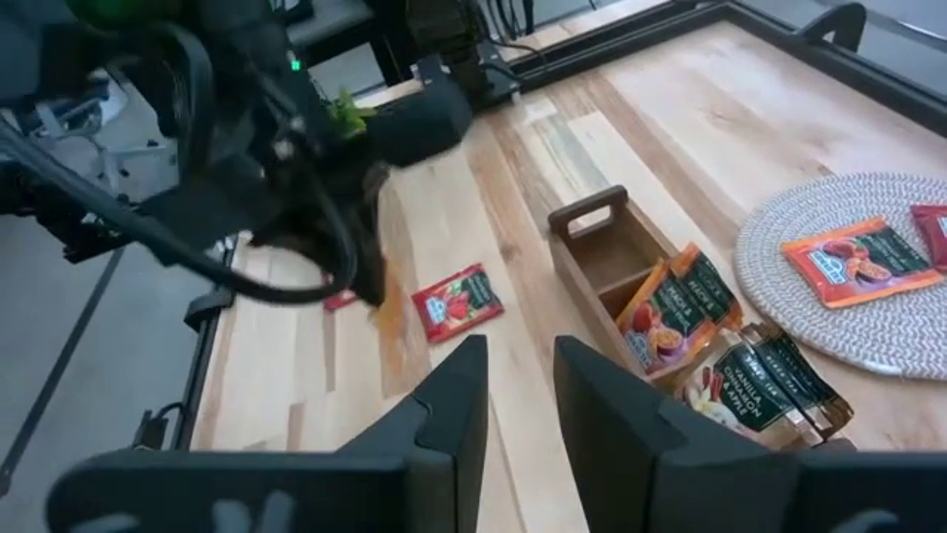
- the square red tea sachet @ column 459, row 302 distance (gripper tips): 13.3 inches.
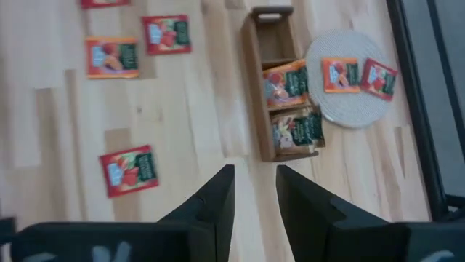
- the wooden tray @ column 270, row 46 distance (gripper tips): 14.4 inches.
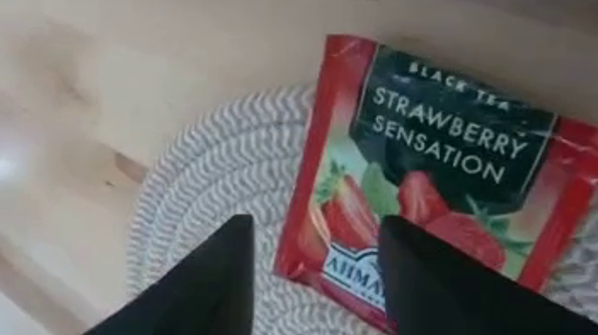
- the red strawberry tea sachet distance (gripper tips): 1.4 inches.
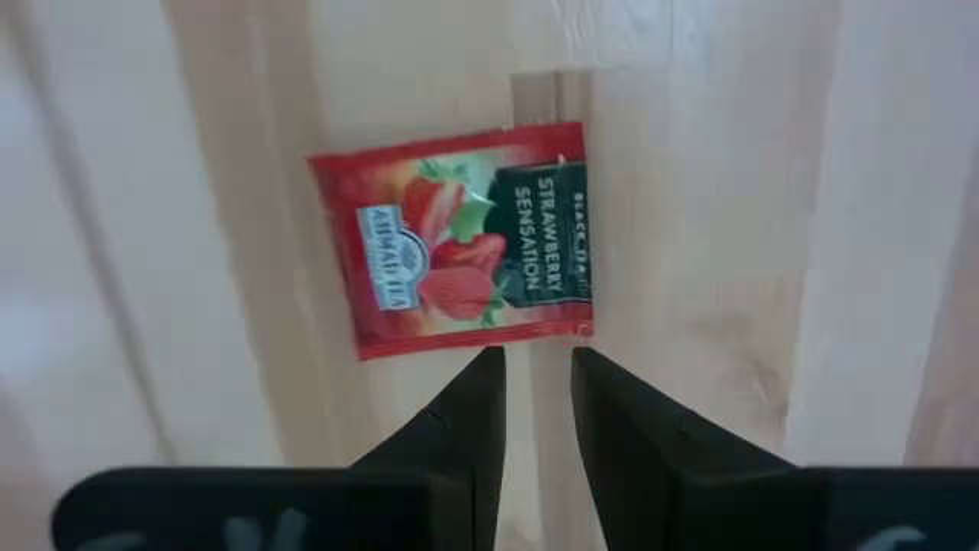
- the strawberry tea sachet distance (gripper tips): 2.3 inches.
